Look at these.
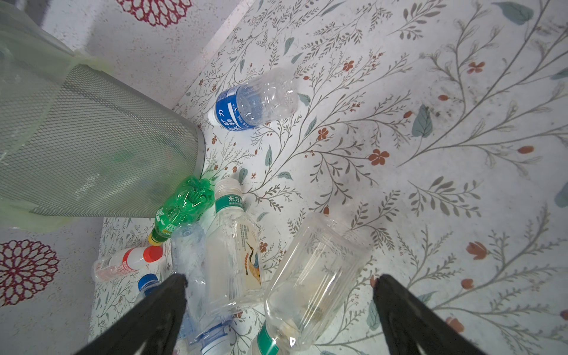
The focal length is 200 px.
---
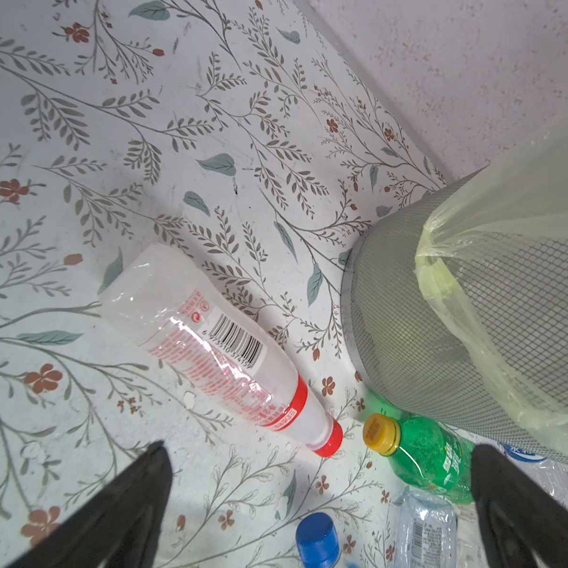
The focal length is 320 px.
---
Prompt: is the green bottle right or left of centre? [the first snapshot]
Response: left

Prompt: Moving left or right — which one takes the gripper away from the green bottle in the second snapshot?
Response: left

